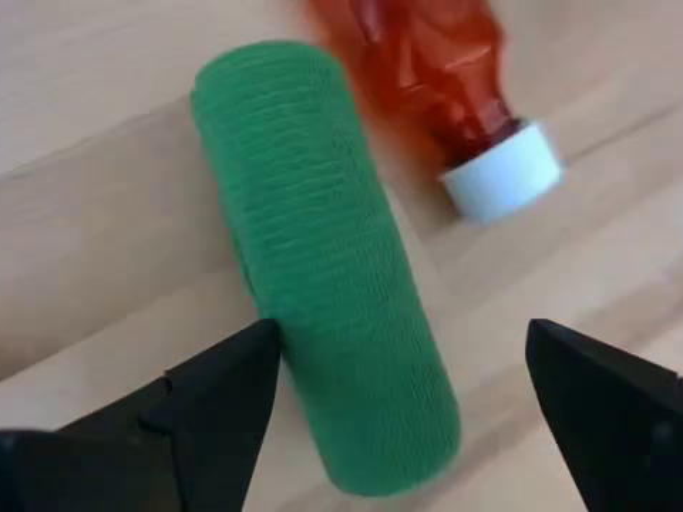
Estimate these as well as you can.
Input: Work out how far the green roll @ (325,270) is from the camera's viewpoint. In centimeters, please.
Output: About 10.3 centimeters from the camera.
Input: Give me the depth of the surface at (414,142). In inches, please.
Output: It's 5.5 inches away.
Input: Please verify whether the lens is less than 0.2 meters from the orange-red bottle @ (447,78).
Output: Yes.
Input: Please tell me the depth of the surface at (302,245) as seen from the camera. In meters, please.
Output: It's 0.103 meters away.
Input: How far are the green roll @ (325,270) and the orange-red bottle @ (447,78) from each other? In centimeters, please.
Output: About 6.0 centimeters.
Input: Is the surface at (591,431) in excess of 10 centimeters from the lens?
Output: No.
